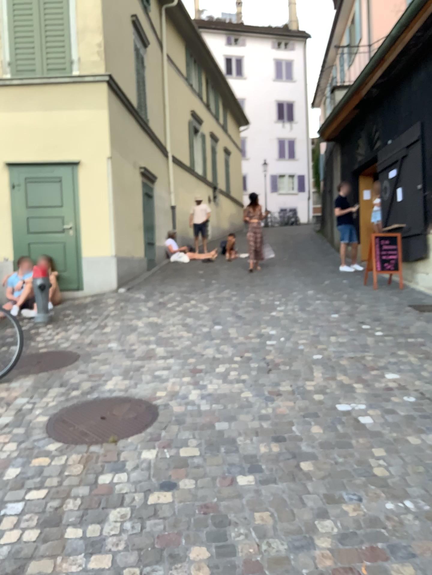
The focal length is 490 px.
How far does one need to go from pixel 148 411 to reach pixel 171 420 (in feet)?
0.77

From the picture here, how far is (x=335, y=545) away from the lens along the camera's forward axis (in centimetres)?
198

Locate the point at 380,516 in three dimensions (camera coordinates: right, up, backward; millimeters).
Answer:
(736, -1050, -2170)

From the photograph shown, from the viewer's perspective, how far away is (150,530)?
2115mm

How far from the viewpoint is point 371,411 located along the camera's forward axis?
3262mm

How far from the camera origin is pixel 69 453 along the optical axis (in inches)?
110

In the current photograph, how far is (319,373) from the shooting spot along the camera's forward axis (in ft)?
13.1

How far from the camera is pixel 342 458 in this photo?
2.68 m

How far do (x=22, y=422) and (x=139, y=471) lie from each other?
3.59 feet

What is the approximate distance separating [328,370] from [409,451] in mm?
1338

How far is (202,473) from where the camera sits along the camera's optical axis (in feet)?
8.34

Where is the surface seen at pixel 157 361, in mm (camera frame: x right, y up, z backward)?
(-523, -732, -4426)

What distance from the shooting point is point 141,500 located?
7.63 ft

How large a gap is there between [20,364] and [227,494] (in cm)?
273

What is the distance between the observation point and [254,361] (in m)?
4.34

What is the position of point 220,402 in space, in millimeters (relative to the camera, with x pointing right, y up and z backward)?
(38, -860, -3459)

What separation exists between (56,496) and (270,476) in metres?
1.07
